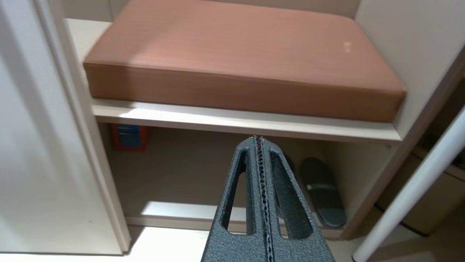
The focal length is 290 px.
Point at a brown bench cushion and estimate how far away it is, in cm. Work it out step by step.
Position in the image: (214, 54)
Edge pixels: (95, 44), (390, 69)
Apparent span = √((390 - 95)² + (69 - 44)²) = 296 px
Physical span ≈ 66.7 cm
Depth = focal length × physical span / apparent span = 290 × 66.7 / 296 = 65.3 cm
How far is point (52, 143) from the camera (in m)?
0.533
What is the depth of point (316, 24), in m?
0.824
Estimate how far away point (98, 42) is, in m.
0.635
